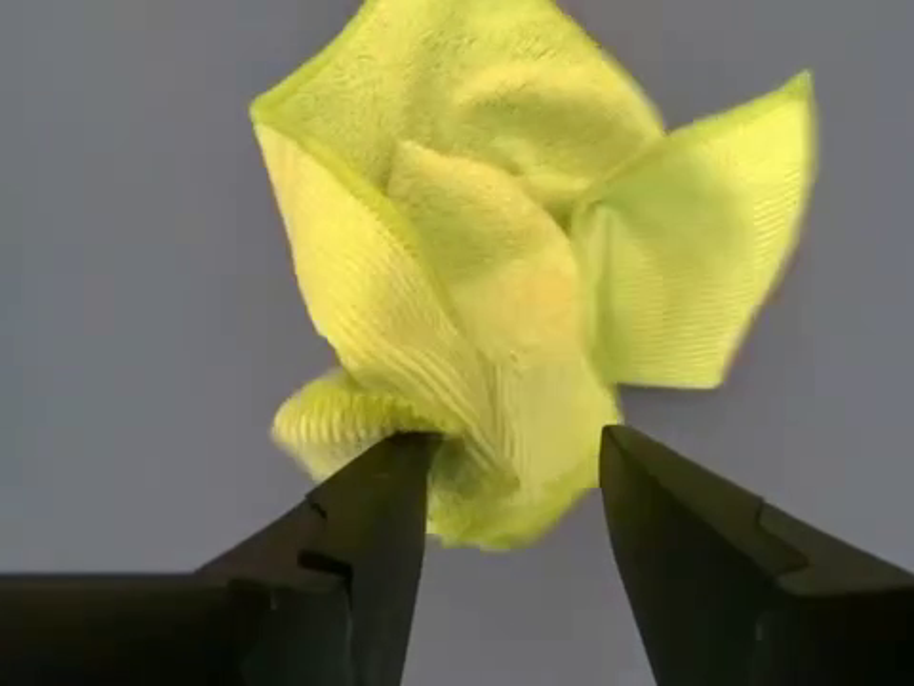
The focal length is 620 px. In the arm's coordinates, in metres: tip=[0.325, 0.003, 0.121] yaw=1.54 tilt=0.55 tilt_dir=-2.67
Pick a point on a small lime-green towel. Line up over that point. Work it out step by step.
Small lime-green towel: pixel (612, 231)
Going straight down, the gripper lands at: (571, 435)
Error right in the picture ≈ 0.017 m
Error up in the picture ≈ 0.061 m
Picture right, in the arm's axes = (cos(yaw), sin(yaw)) = (cos(1.54), sin(1.54)) = (0.031, 1.000)
Picture up, in the arm's axes = (-sin(yaw), cos(yaw)) = (-1.000, 0.031)
Move = error right × picture right + error up × picture up = 0.017 × (0.031, 1.000) + 0.061 × (-1.000, 0.031) = (-0.060, 0.019) m
Goal = tip + move = (0.325, 0.003) + (-0.060, 0.019) = (0.265, 0.022) m
Distance to move = √((-0.060)² + 0.019²) = 0.063 m
Lined up to begin with (within 0.02 m)? 0.063 ≥ 0.02, so no
